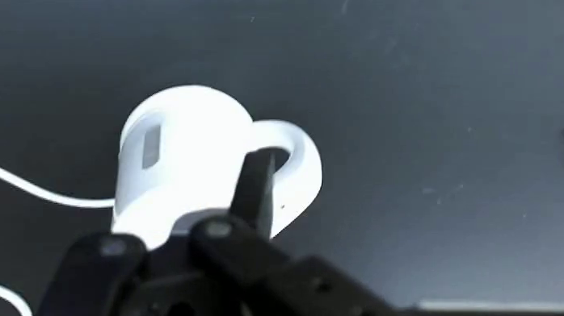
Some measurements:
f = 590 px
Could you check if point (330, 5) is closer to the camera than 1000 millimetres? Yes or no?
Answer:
Yes
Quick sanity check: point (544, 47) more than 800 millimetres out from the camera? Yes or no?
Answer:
No
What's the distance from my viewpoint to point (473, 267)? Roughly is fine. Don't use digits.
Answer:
Seven hundred seventy-eight millimetres
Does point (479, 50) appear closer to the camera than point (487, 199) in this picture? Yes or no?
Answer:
Yes
